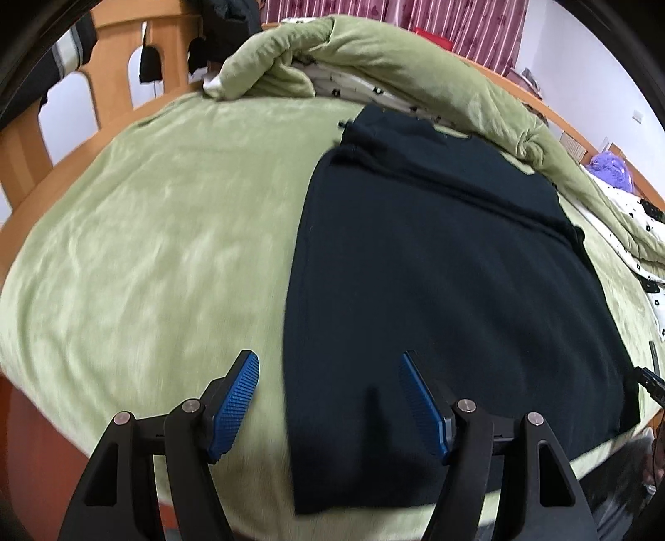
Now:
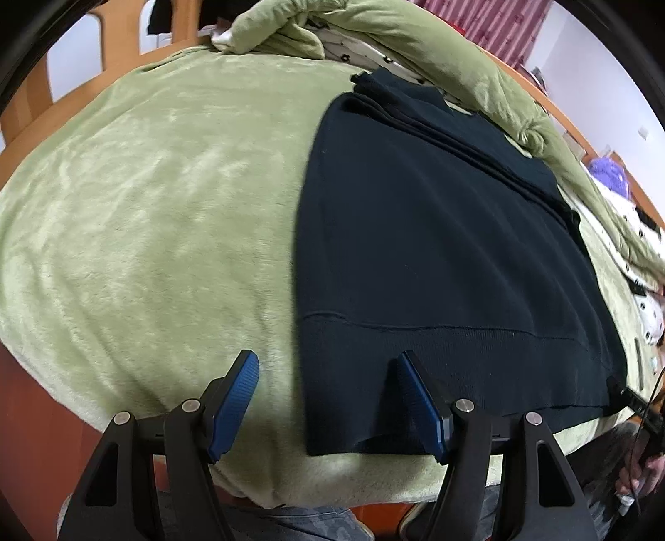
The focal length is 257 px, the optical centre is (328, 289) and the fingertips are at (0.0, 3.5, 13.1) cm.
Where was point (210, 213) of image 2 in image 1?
[208, 313]
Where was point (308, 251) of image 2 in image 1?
[296, 350]
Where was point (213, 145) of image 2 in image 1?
[208, 228]
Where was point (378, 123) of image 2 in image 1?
[368, 175]
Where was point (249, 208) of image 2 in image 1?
[244, 305]
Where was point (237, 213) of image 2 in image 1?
[232, 313]
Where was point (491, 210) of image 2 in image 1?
[482, 262]
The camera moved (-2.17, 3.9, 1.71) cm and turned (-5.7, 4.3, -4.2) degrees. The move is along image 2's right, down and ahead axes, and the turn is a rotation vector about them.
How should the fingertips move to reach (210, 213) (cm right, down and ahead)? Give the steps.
In image 1: (208, 313)
Lens distortion: too large to triangulate
Depth ≈ 14.0 cm
Right of the camera ≈ -7.2 cm
Down from the camera ≈ -4.7 cm
From the fingertips = (right, down, depth) - fingertips = (-7.2, -4.7, 14.0) - (0.0, 3.5, 13.1) = (-7.2, -8.2, 0.9) cm
Would the fingertips close on that exact spot? no
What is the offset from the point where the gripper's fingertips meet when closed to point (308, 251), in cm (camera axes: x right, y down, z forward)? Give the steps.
In image 1: (296, 350)
Lens distortion: small
Without the rotation = (296, 350) rotated by (5.7, -4.3, 4.2) degrees = (273, 321)
Shift in y = 321 - 251 = 70 px
Pixels from centre = 321 - 289 = 32 px
Depth = (focal length × move down - pixels from centre × move ahead) / shift = (257 × 3.9 - 32 × 1.71) / 70 = (1002.3 - 54.72) / 70 = 947.58 / 70 = 13.5 cm
Right of the camera = (x - centre x) × depth / focal length = (308 - 328) × 13.5 / 257 = -1.1 cm
Down from the camera = (y - centre y) × depth / focal length = (251 - 289) × 13.5 / 257 = -2.0 cm
From the fingertips = (right, down, depth) - fingertips = (-1.1, -2.0, 13.5) - (0.0, 3.5, 13.1) = (-1.1, -5.5, 0.4) cm
Would the fingertips close on that exact spot? no
